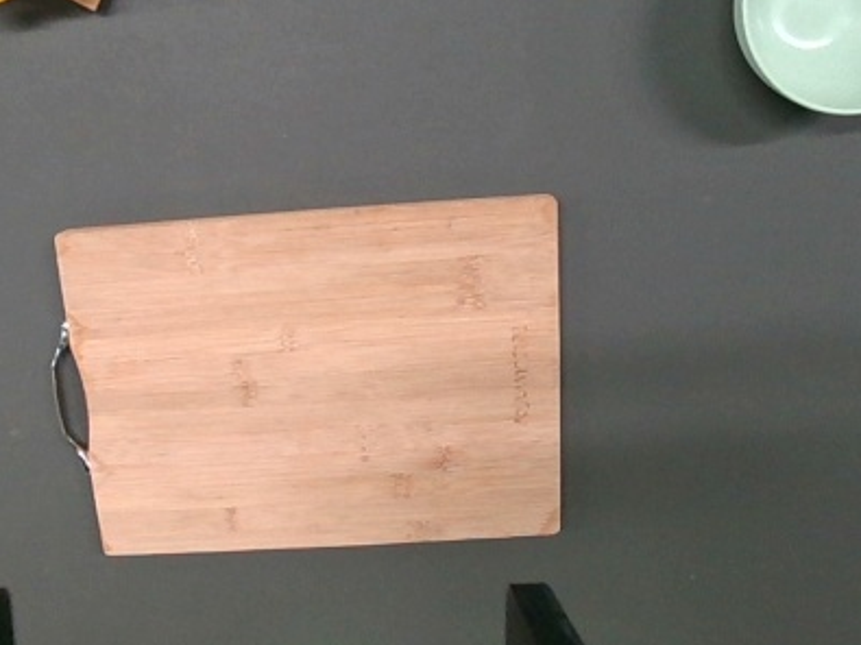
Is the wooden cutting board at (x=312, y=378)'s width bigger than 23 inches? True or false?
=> false
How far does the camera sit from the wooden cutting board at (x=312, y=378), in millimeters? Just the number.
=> 577
